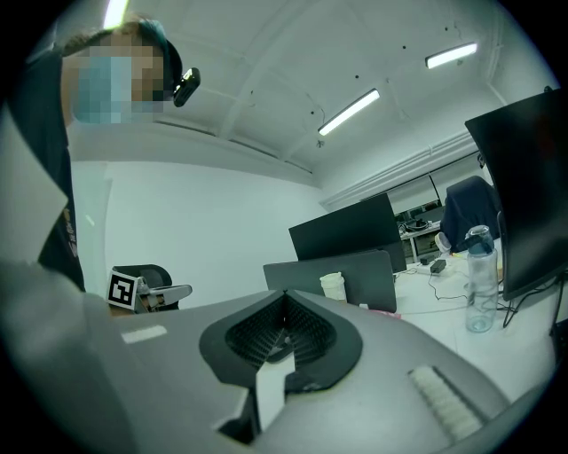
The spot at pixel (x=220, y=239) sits 1.59 metres from the camera.
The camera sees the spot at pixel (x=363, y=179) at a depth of 2.64 metres.
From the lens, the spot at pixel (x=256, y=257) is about 1.80 metres away.
